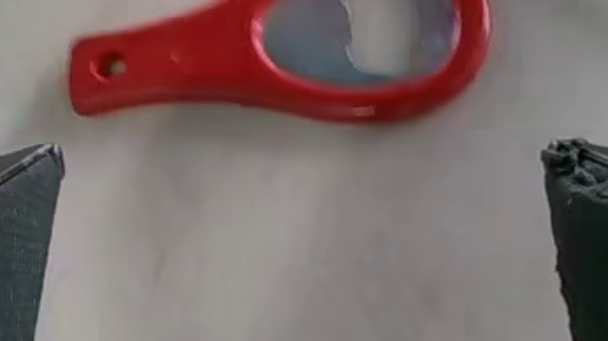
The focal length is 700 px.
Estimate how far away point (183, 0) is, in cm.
16.4
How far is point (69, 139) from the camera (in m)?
0.159
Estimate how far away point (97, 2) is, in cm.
17.2
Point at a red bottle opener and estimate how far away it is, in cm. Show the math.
Pixel: (269, 44)
Edge pixels: (152, 23), (489, 23)
Size in pixels = 489 - 152 = 337 px
Physical size ≈ 7.2 cm
Depth = focal length × physical size / size in pixels = 700 × 7.2 / 337 = 15.0 cm
